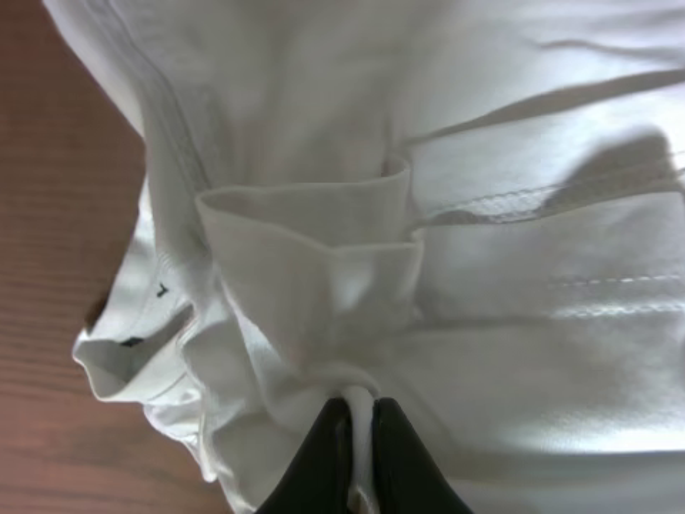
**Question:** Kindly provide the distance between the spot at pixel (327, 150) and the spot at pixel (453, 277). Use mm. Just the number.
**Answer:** 54

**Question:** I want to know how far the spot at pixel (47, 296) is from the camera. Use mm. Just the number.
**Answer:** 169

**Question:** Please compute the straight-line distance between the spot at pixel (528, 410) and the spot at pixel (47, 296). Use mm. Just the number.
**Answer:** 171

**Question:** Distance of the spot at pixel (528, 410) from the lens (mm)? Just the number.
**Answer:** 146

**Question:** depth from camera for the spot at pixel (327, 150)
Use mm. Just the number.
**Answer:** 127

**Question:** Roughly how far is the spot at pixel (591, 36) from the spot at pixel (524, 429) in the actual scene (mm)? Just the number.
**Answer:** 116

